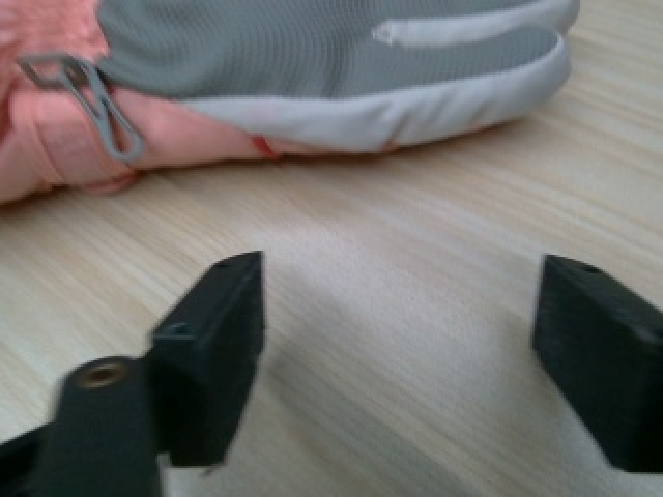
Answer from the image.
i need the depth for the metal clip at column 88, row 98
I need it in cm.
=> 11.6 cm
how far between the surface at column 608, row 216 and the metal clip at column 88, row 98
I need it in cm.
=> 14.2 cm
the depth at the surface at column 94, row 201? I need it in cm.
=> 14.0 cm
